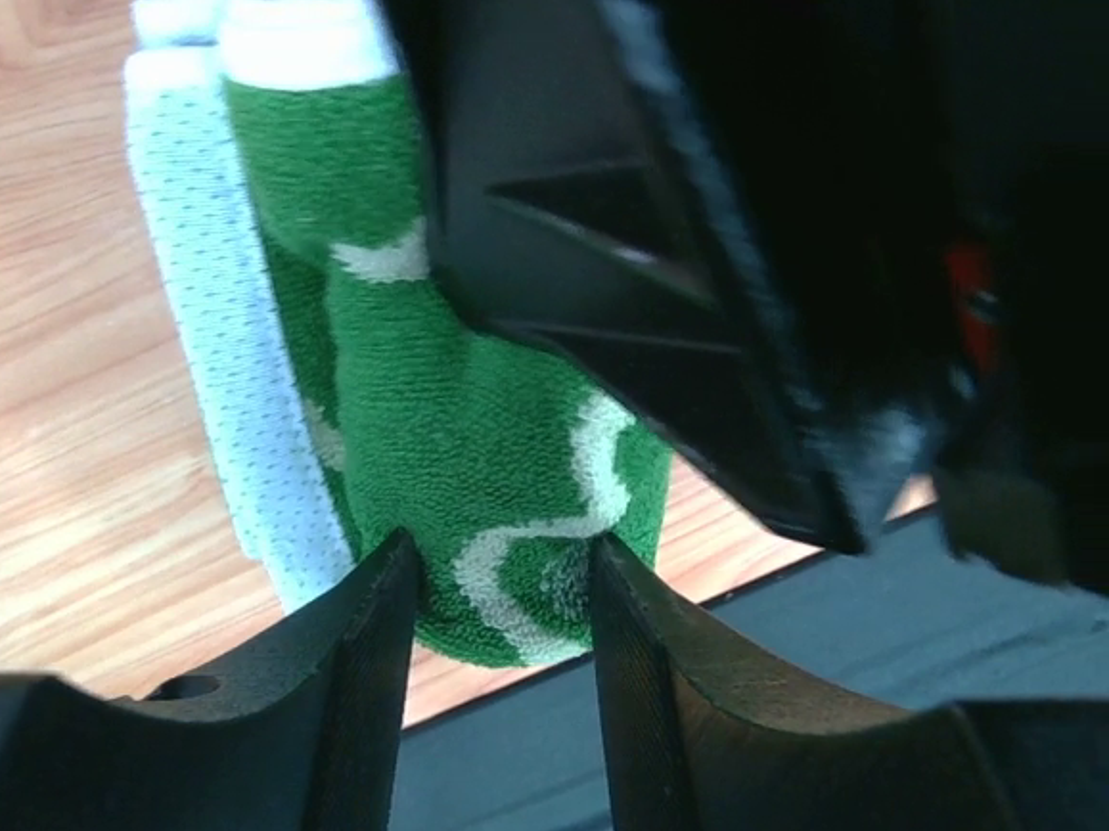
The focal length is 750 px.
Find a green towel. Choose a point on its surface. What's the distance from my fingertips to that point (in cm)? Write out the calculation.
Where the fingertips would meet: at (503, 556), depth ≈ 14.9 cm
Green towel: at (468, 439), depth ≈ 12.0 cm
Ahead = object depth - fingertip depth = 12.0 - 14.9 = -2.9 cm
Right of the fingertips ≈ -0.5 cm
Down from the fingertips ≈ -2.3 cm
Distance = sqrt(ahead^2 + right^2 + down^2) = sqrt((-2.9)^2 + (-0.5)^2 + (-2.3)^2) = 3.7 cm
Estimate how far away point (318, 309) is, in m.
0.134
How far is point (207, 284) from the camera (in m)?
0.128
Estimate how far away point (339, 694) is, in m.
0.082
